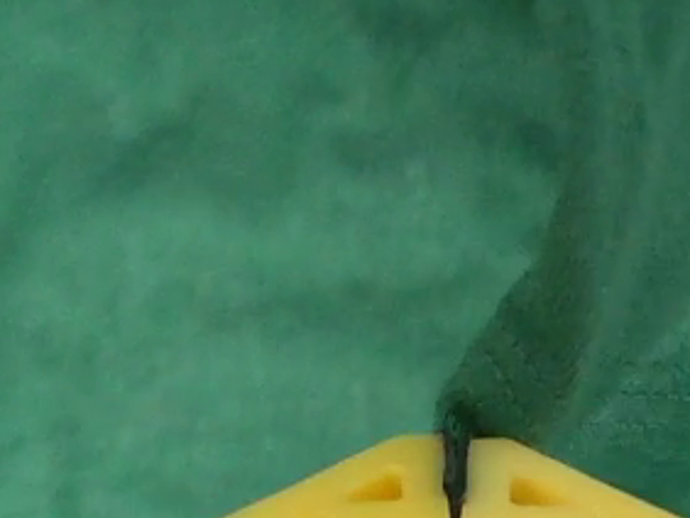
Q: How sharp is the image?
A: Soft and somewhat blurry
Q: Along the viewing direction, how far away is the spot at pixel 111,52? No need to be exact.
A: 15 cm
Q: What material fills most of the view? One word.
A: Fabric
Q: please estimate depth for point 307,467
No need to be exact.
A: 17 cm
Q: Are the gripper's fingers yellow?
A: Yes, the gripper's fingers are yellow.
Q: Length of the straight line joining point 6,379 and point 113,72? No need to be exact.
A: 6 cm
